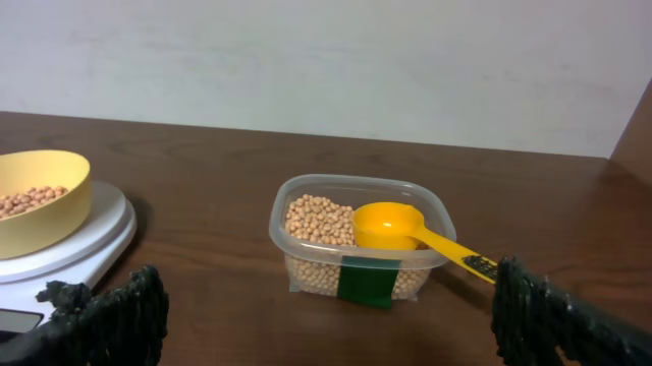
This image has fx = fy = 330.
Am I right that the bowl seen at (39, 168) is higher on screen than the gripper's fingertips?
yes
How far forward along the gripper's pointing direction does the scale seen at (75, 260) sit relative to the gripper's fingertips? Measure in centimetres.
15.7
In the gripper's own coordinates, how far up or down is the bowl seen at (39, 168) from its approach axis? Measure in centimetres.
down 5.2
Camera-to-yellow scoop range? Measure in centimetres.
30.3
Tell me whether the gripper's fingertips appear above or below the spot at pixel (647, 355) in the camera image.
above
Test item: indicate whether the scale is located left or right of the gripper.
left
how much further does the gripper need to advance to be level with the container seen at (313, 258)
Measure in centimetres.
13.7
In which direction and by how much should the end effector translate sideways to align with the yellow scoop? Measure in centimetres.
right 5.9
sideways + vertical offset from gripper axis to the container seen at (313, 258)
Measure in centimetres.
left 0.8, down 9.0
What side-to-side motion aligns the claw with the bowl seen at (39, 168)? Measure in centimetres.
left 28.3
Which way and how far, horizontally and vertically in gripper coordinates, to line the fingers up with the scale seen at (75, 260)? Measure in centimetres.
left 21.6, down 11.0
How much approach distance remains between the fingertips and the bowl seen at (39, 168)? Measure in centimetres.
22.7
